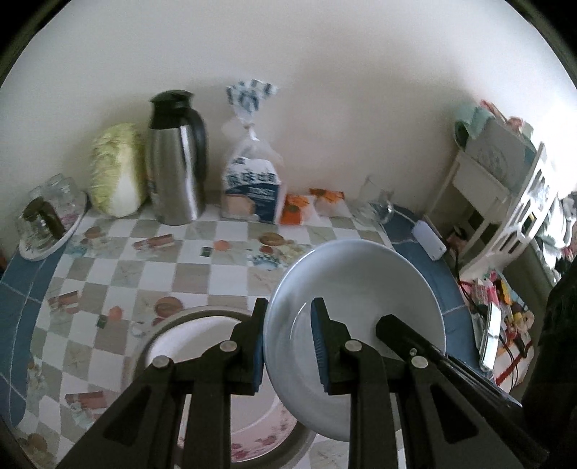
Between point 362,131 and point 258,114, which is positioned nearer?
point 258,114

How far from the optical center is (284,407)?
0.22 meters

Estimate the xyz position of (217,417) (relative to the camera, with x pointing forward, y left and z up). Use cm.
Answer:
(4.6, 1.9, -4.7)

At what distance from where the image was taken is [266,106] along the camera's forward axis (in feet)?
1.34

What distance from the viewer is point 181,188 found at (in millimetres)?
396

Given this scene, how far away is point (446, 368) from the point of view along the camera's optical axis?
69 millimetres

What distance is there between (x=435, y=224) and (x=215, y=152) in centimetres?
77.6

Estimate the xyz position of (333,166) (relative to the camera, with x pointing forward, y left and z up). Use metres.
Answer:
(0.538, -0.119, 0.210)

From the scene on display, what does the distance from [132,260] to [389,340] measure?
1.432 ft

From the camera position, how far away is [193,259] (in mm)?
389

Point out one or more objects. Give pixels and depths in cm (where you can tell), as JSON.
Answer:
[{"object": "grey-rimmed dish", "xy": [187, 315], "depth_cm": 25.7}, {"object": "tabletop", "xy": [202, 274], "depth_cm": 37.2}, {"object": "bread bag", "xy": [252, 187], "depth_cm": 41.6}, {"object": "cabbage", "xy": [117, 171], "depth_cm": 32.0}, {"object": "floral plate", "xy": [259, 438]}, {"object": "steel thermos jug", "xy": [176, 162], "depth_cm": 35.9}]

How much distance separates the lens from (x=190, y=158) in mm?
371

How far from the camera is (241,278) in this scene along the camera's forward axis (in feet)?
1.26

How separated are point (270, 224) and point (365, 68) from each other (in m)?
0.44

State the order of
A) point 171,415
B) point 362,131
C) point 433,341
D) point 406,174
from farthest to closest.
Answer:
point 406,174, point 362,131, point 433,341, point 171,415

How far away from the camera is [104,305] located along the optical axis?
0.28 metres

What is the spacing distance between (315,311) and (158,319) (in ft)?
1.00

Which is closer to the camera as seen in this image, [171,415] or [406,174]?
[171,415]
